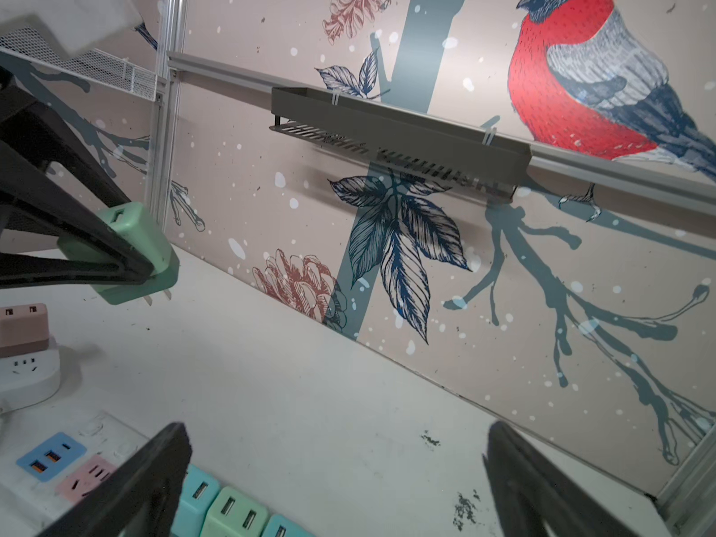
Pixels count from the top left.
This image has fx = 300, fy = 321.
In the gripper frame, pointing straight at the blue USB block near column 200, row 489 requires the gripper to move down.
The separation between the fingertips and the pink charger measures 41 cm.
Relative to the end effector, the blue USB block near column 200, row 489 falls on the left.
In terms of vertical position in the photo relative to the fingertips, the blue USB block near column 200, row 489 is further down.
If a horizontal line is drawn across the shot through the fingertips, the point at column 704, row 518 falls below it.
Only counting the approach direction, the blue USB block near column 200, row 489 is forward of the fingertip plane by 7 cm.
